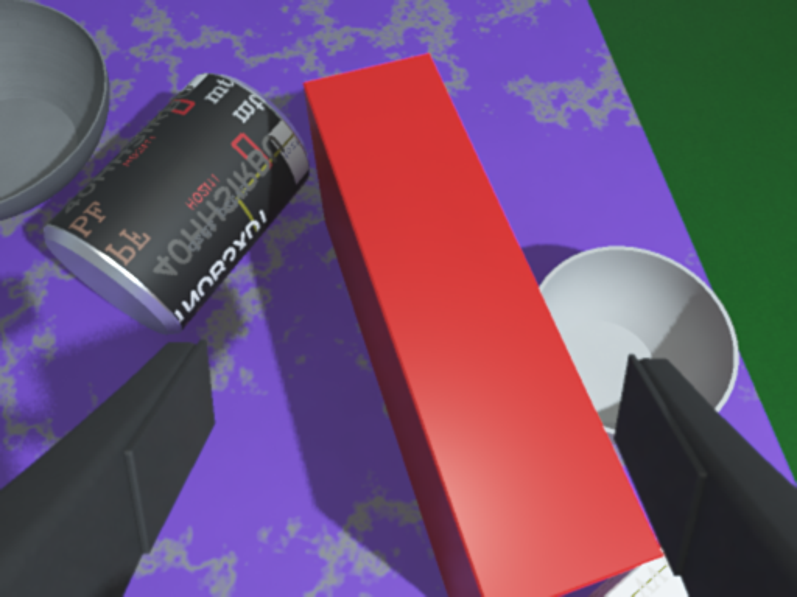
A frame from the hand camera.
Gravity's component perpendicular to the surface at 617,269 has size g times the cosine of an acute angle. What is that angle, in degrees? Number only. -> 79
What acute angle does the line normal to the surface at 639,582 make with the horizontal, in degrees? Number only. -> 89
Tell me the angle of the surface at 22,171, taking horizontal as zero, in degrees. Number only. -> 0
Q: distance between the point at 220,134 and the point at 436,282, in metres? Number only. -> 0.134
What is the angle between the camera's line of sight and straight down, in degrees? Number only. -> 25
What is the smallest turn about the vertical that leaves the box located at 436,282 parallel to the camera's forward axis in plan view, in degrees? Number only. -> 20
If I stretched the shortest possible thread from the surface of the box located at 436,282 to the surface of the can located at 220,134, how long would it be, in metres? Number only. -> 0.010
